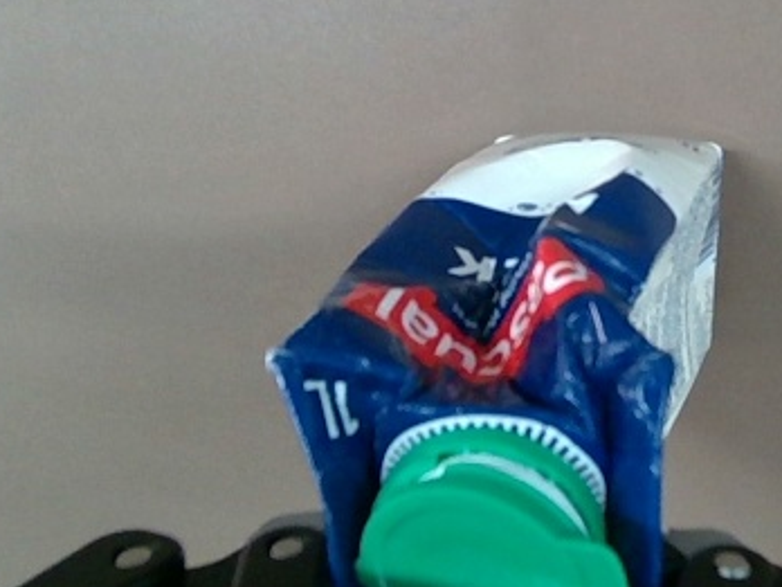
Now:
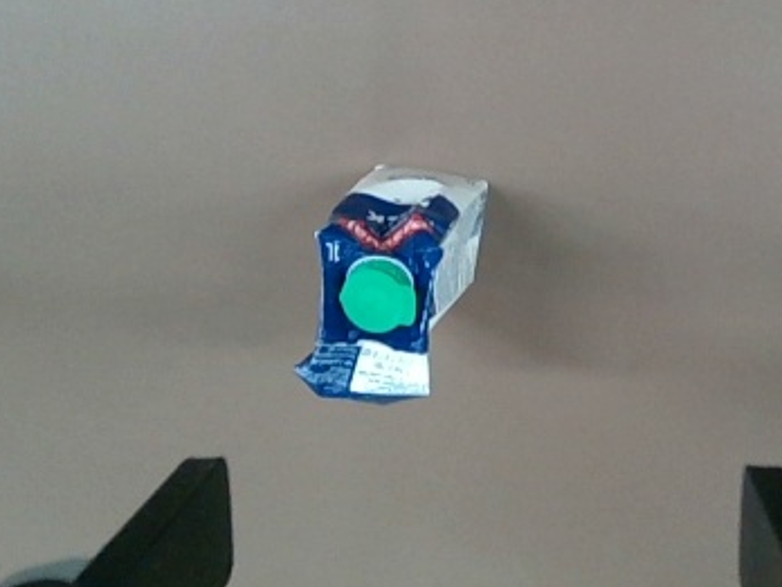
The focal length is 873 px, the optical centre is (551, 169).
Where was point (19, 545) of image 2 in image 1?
out of view
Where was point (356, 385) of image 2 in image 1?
out of view
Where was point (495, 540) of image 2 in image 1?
out of view
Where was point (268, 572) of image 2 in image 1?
out of view
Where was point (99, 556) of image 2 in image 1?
on the gripper
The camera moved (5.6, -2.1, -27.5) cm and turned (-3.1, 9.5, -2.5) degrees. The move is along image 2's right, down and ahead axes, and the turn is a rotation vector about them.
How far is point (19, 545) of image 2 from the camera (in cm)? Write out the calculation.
Match in image 1: out of view, so can't triangulate
Depth by eye: about 62.5 cm
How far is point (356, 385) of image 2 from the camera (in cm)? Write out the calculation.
Match in image 1: out of view, so can't triangulate
Depth by eye: about 39.8 cm
